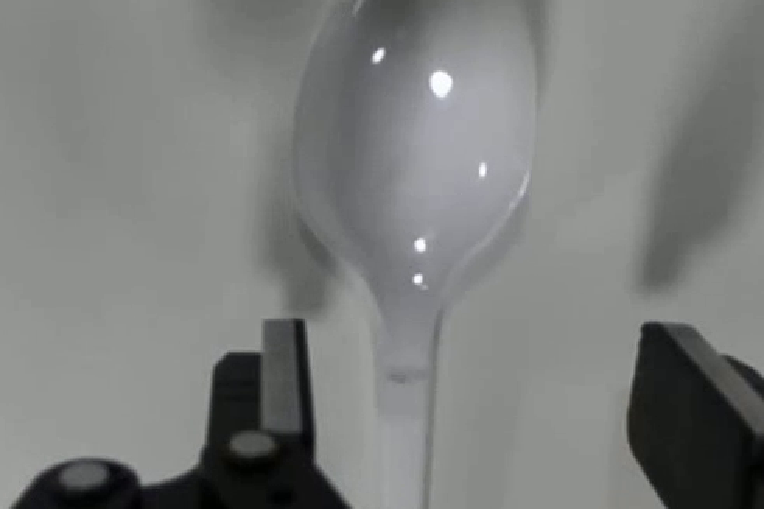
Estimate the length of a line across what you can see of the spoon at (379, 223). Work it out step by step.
Physical size ≈ 3.4 cm
Opposite edges: (292, 205), (504, 249)
Size in the image = √((504 - 292)² + (249 - 205)²) = 217 px
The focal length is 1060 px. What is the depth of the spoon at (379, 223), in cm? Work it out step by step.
Distance = focal length × physical size / size in the image = 1060 × 3.4 / 217 = 16.6 cm
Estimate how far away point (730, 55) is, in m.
0.168
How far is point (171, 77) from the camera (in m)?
0.164
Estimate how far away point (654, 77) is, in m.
0.168
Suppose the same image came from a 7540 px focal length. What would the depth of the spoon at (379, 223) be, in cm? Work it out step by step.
Distance = focal length × physical size / size in the image = 7540 × 3.4 / 217 = 118.1 cm
